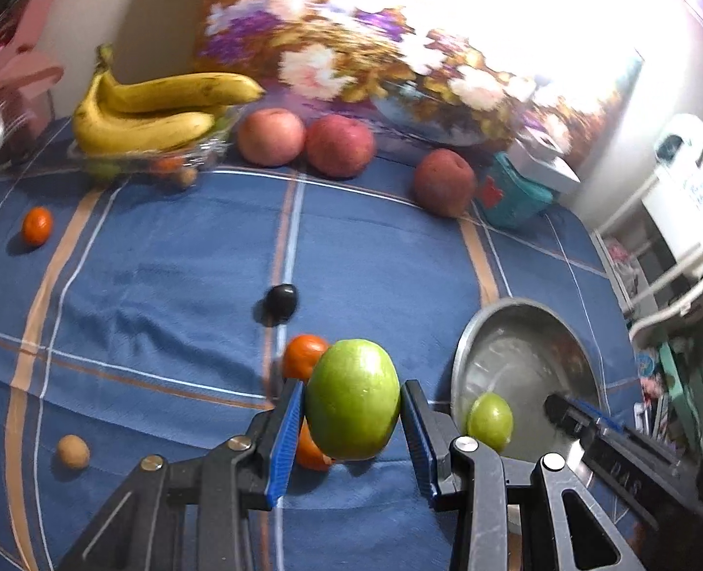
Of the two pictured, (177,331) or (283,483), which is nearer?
(283,483)

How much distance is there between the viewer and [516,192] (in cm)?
33.1

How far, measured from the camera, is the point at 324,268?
0.258 metres

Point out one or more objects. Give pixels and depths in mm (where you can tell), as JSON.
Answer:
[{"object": "green apple", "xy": [353, 399], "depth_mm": 102}, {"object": "teal box", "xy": [514, 199], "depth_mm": 339}, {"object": "blue plaid cloth", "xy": [157, 275], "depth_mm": 210}, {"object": "tiny orange", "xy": [37, 226]}, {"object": "small green fruit", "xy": [489, 420], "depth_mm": 198}, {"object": "small brown fruit", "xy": [73, 451]}]

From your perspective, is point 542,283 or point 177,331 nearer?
point 177,331

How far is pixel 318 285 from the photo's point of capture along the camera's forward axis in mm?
248

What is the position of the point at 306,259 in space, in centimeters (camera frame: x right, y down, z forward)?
(-3.9, -2.2, 25.8)

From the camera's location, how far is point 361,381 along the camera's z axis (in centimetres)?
10.5

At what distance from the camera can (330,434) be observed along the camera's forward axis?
10.3 centimetres

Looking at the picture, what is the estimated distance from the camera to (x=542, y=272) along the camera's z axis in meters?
0.367

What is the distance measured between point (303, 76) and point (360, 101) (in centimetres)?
7.7

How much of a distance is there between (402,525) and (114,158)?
0.399 meters

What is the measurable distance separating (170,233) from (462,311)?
282 millimetres

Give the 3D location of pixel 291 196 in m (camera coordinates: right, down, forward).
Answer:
(-0.060, -0.091, 0.291)

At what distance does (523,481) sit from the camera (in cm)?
5.8

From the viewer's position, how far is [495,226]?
379 mm

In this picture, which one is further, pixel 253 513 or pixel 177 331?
pixel 177 331

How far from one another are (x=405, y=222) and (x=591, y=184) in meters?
0.519
